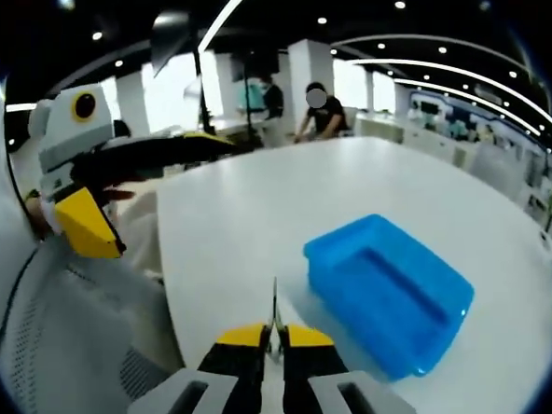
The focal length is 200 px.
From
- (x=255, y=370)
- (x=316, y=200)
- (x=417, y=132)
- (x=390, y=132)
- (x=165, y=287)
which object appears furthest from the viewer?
(x=390, y=132)

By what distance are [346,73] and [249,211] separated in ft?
16.827

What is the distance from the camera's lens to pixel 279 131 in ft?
7.096

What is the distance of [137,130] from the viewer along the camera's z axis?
9.723 feet

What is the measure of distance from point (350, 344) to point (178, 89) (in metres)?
4.183

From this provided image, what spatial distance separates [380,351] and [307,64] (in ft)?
13.499

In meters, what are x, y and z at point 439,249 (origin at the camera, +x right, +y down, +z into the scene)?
(0.269, 0.060, 0.236)

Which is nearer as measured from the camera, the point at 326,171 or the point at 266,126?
the point at 326,171

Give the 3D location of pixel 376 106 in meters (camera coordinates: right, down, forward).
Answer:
(2.771, -2.869, 4.498)

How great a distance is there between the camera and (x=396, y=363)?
0.096 metres

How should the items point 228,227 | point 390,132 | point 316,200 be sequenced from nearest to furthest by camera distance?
point 228,227, point 316,200, point 390,132

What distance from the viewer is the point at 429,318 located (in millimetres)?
144

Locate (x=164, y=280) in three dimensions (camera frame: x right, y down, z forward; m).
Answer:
(-0.153, 0.097, 0.226)

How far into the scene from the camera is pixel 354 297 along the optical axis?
141 millimetres

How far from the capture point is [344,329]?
6.27 inches

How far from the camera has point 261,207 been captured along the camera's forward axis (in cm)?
37.6

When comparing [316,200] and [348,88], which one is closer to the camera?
[316,200]

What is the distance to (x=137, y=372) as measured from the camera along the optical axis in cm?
10.7

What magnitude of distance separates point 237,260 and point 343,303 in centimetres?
15.3

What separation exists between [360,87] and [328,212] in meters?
5.339

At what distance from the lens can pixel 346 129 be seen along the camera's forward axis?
1.935 meters

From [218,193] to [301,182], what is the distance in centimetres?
19.8

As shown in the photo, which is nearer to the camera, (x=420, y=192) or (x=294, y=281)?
(x=294, y=281)
